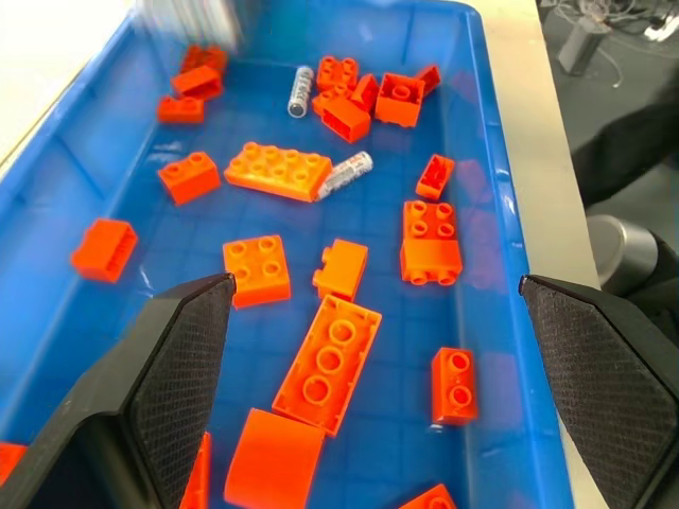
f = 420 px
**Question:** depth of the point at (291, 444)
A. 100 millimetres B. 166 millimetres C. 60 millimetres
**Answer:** B. 166 millimetres

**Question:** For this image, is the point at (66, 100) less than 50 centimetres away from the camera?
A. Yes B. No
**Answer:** A. Yes

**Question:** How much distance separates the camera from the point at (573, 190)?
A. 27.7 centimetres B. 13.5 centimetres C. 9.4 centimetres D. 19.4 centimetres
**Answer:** A. 27.7 centimetres

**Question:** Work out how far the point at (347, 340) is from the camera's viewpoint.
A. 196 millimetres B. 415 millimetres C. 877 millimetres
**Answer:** A. 196 millimetres

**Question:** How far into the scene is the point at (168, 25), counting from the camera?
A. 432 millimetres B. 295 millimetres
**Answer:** B. 295 millimetres

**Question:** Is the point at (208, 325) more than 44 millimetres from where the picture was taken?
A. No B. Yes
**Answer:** B. Yes

